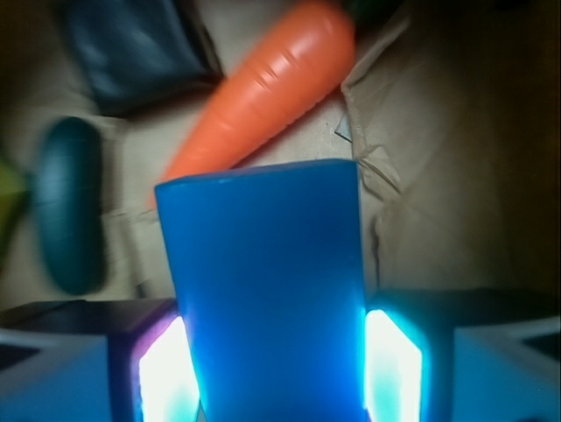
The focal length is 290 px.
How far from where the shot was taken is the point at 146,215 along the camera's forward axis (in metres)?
0.115

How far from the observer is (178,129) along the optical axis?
0.112 metres

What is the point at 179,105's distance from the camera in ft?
0.363

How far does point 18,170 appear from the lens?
11.0 cm

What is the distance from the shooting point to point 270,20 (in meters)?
0.103

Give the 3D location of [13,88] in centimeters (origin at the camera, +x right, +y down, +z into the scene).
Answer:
(-10.7, -5.3, 11.0)

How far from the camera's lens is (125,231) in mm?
115

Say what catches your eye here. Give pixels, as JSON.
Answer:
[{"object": "blue block", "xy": [269, 290]}]

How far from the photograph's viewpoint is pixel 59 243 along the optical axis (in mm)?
99

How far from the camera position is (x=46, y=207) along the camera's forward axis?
0.318 ft
